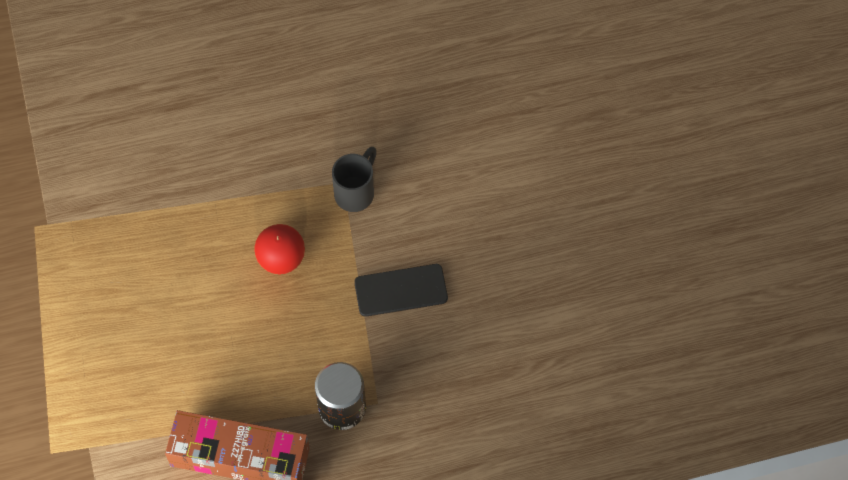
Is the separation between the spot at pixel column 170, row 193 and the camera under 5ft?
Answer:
no
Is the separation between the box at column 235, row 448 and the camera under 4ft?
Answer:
no
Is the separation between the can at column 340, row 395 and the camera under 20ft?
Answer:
yes
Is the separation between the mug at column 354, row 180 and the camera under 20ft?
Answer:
yes
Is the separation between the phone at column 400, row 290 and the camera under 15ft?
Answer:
yes
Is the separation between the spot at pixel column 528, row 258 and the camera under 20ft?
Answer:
yes
